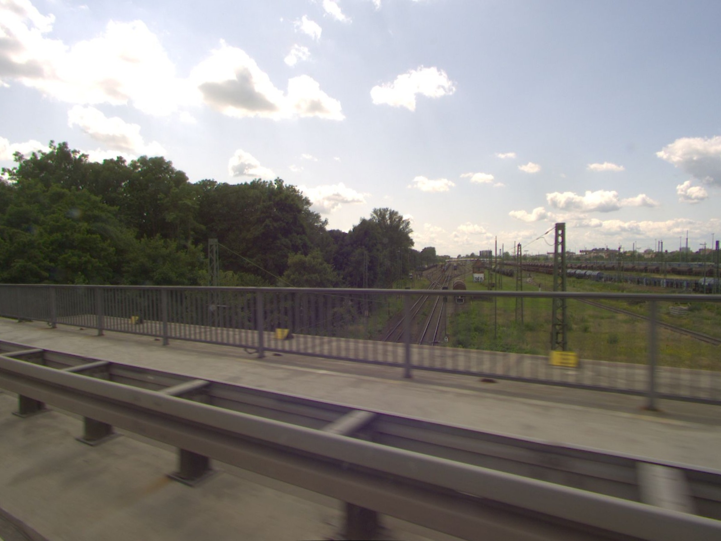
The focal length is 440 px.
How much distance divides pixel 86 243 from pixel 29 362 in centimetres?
3728

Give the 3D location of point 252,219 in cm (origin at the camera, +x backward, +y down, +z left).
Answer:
(-6414, -713, 1581)

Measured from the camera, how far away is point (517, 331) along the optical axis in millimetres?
53848

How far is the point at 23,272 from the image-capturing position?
3070 centimetres

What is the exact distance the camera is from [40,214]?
38313mm

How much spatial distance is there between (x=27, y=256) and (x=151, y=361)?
34174mm

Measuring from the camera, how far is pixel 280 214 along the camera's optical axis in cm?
6969

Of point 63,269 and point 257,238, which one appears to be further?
point 257,238

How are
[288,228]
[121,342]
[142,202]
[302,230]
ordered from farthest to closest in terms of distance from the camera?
[302,230] → [288,228] → [142,202] → [121,342]

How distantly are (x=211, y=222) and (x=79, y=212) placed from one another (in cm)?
2887

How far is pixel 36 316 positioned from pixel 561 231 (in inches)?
780

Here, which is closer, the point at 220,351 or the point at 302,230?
the point at 220,351

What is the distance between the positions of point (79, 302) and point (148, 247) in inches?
1532

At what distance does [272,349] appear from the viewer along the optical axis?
6.23 m

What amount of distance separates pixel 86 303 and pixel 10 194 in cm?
3754

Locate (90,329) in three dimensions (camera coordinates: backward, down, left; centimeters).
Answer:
(-980, 127, 610)

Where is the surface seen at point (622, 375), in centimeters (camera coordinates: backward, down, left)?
(-3674, 829, -2145)

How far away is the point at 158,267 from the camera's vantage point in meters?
43.3

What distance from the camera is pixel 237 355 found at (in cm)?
658

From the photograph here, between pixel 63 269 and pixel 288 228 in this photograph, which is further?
pixel 288 228

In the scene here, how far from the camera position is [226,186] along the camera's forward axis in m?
68.9

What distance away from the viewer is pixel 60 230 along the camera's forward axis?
3581cm

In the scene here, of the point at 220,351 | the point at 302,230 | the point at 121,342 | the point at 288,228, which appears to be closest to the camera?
the point at 220,351
